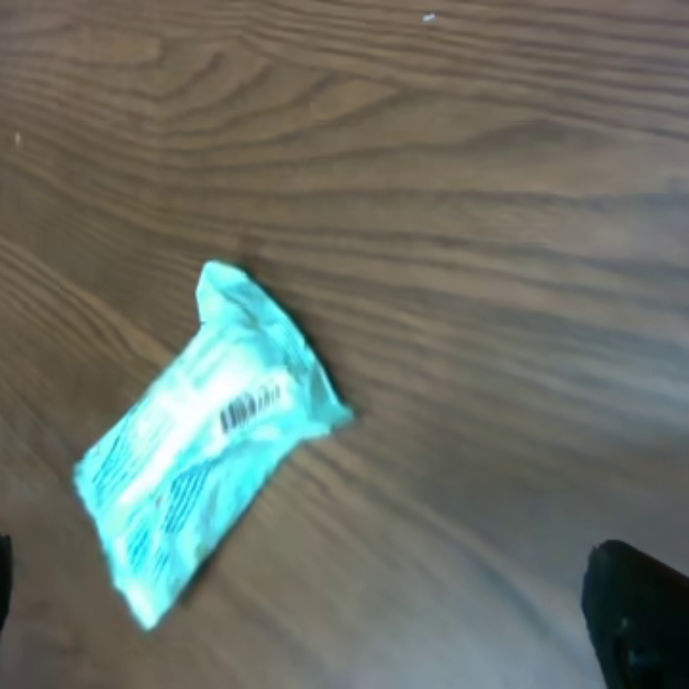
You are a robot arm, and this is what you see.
In the camera image, which side of the teal packet at (171, 477), left or right, is the one nearer the gripper?
Answer:
right
In the unaltered camera image, is the teal packet at (171, 477) to the left or right of the gripper?
Answer:
left
